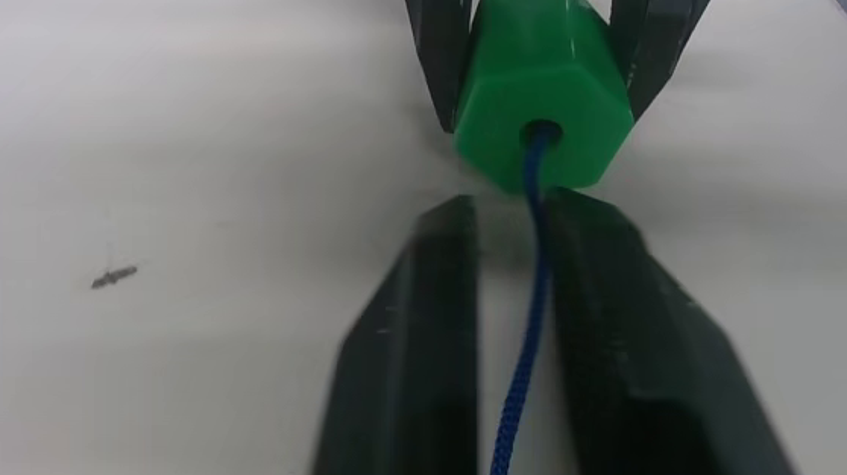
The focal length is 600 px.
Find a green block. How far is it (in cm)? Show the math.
Position in the image: (541, 66)
Edge pixels: (464, 92), (623, 79)
Apparent size = sqrt((623 - 464)^2 + (92 - 79)^2) = 160 px
True size: about 2.7 cm
Depth = focal length * true size / apparent size = 600 * 2.7 / 160 = 10.1 cm
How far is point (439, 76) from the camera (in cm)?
10.9
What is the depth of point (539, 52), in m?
0.10
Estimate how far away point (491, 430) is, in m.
0.08
